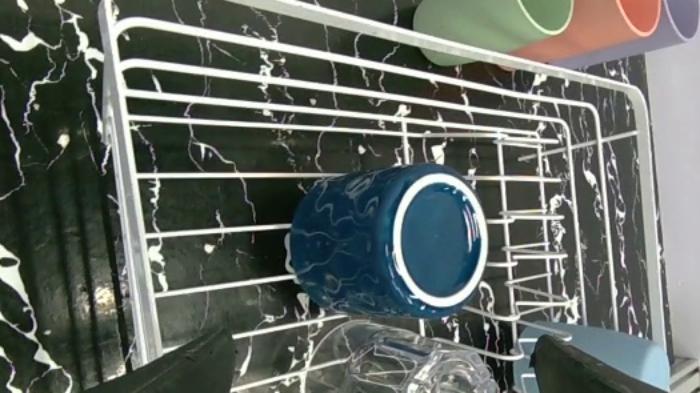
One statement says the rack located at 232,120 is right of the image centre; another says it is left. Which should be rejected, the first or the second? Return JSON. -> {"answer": "the first"}
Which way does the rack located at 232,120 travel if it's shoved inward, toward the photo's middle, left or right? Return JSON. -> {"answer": "right"}
